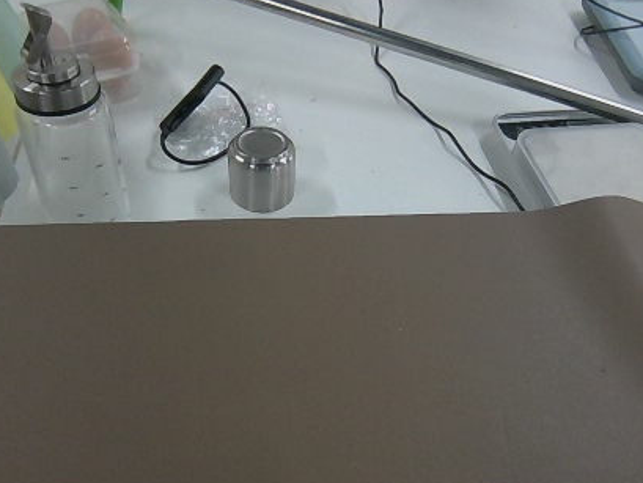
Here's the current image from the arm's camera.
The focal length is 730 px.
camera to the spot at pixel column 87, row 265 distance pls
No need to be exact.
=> 44 centimetres.
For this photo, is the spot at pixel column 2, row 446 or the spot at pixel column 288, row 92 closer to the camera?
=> The spot at pixel column 2, row 446.
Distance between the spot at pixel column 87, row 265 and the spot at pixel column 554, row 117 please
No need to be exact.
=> 49 centimetres.
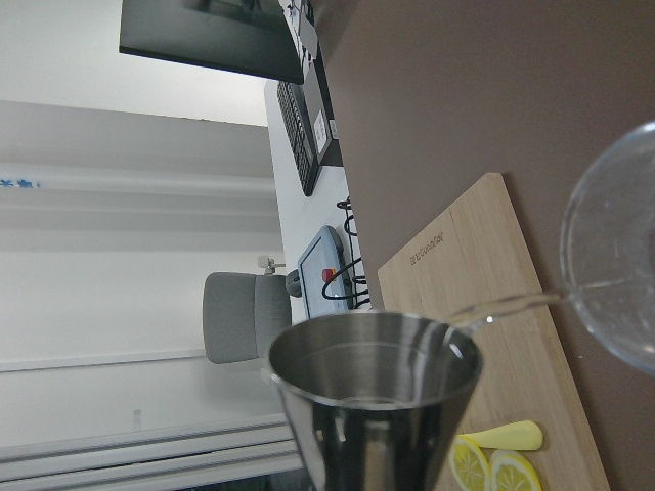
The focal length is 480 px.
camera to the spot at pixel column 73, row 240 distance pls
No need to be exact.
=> 251 centimetres.
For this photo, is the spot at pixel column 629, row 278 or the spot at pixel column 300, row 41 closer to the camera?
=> The spot at pixel column 629, row 278.
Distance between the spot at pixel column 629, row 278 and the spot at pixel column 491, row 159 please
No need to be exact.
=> 33 centimetres.
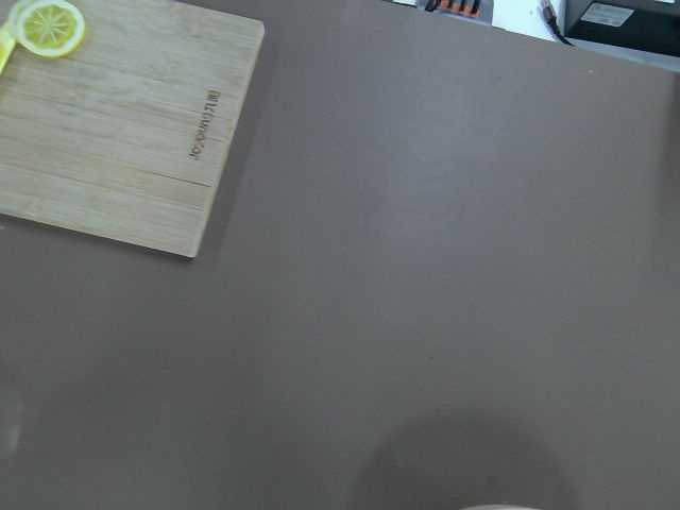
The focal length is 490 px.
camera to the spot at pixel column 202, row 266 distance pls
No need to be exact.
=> 44 centimetres.
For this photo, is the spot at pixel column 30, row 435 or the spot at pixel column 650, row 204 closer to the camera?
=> The spot at pixel column 30, row 435.
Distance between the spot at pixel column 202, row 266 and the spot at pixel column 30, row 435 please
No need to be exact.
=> 20 centimetres.
